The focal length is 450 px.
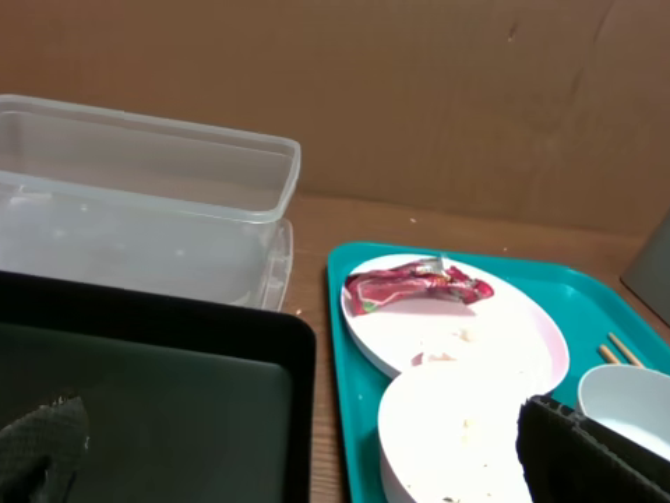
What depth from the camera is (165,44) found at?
0.50 meters

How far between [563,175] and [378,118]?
0.866 feet

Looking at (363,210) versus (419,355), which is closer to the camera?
(419,355)

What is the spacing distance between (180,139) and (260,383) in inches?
10.73

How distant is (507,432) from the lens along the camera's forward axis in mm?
293

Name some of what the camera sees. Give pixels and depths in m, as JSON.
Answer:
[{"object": "black tray", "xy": [108, 377], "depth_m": 0.289}]

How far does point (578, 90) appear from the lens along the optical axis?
0.56 meters

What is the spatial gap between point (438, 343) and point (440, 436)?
0.11 metres

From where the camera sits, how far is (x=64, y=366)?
290mm

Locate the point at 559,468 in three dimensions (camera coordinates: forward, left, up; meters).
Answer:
(0.084, -0.041, -0.039)

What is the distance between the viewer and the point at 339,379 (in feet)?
1.01

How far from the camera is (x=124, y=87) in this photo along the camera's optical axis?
526 mm

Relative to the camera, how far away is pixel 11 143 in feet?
1.48

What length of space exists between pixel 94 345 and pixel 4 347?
5.8 centimetres

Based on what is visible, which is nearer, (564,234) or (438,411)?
(438,411)

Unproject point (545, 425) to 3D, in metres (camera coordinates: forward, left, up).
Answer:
(0.089, -0.040, -0.033)

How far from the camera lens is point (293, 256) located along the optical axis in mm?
469

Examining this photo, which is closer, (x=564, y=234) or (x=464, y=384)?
(x=464, y=384)
